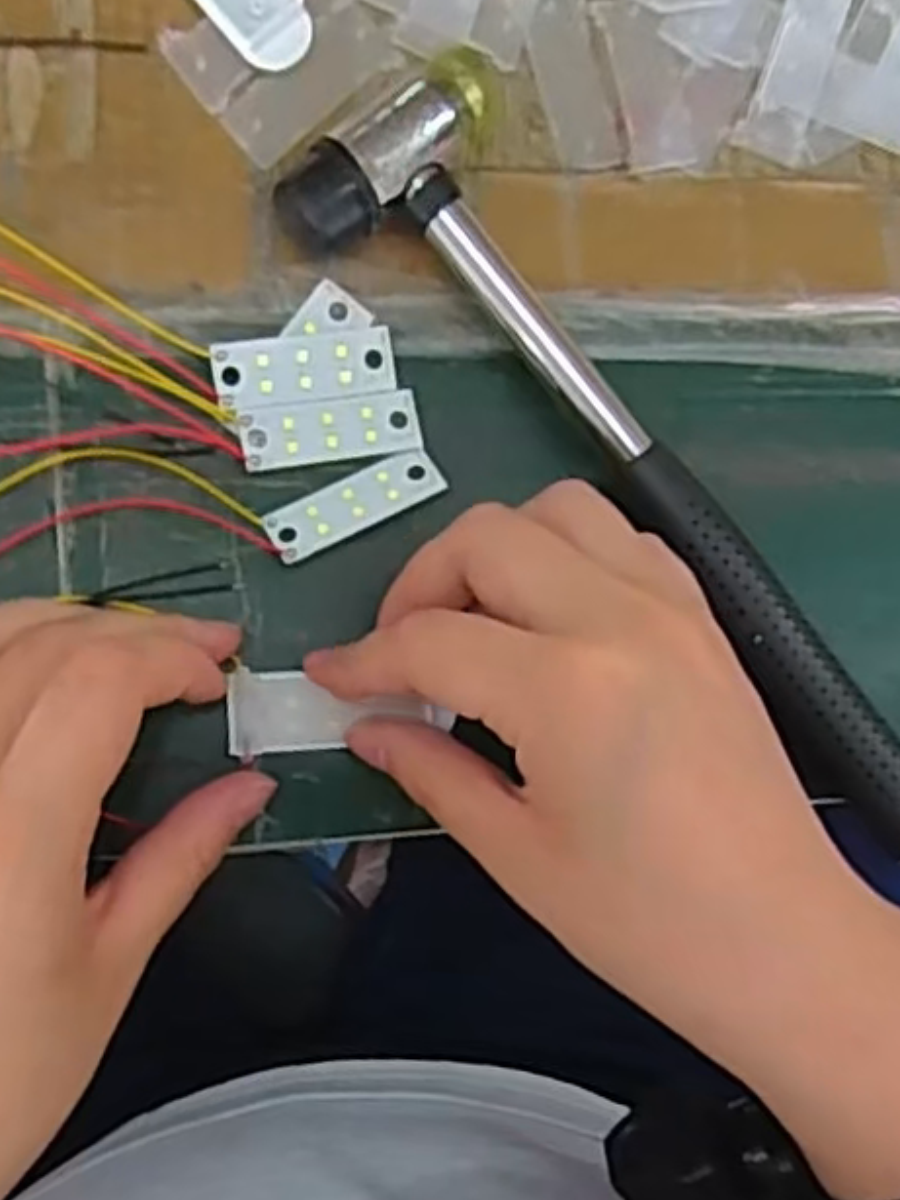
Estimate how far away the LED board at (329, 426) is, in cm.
29.9
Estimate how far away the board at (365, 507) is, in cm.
29.9
